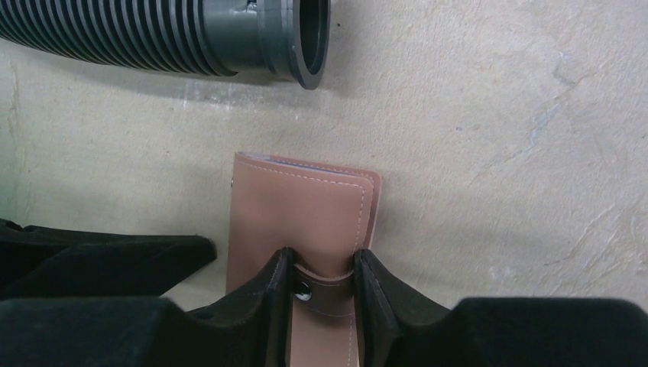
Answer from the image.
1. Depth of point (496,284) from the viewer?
approximately 6.6 inches
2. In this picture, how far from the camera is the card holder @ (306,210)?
approximately 5.8 inches
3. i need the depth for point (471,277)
approximately 6.6 inches
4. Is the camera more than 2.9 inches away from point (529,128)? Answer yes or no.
yes
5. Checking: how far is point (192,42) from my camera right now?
approximately 4.9 inches
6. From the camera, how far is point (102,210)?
approximately 7.7 inches
